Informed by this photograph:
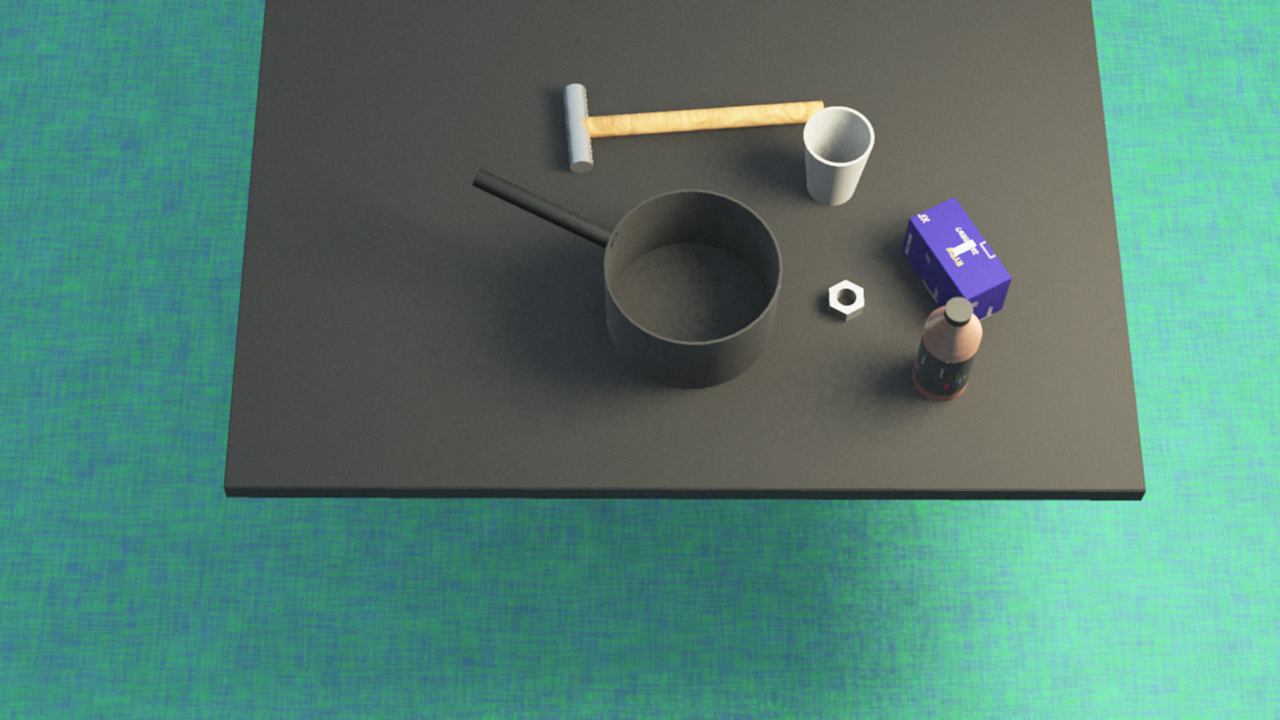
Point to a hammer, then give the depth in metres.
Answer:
(666, 122), 2.824 metres

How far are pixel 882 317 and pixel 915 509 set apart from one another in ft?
2.020

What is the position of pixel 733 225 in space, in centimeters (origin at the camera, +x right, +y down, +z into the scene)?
(10.8, -15.5, 271.0)

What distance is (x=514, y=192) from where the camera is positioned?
2643 millimetres

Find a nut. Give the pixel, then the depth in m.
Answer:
(847, 292), 2.736 m

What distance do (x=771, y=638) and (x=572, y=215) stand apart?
0.809m

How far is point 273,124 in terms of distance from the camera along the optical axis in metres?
2.841

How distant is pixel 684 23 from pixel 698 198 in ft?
1.086

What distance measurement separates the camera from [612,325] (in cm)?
267.1

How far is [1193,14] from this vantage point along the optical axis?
367.8 cm

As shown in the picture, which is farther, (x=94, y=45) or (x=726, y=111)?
(x=94, y=45)

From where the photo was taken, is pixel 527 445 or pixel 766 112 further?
pixel 766 112

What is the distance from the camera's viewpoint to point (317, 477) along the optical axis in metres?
2.628

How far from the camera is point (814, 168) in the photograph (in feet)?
8.963

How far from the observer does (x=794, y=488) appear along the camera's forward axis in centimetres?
263.1

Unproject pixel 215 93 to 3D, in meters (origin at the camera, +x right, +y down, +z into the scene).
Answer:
(-0.647, -0.406, 3.582)

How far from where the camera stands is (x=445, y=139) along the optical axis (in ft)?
9.303

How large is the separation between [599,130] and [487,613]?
745 millimetres

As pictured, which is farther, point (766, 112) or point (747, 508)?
point (747, 508)
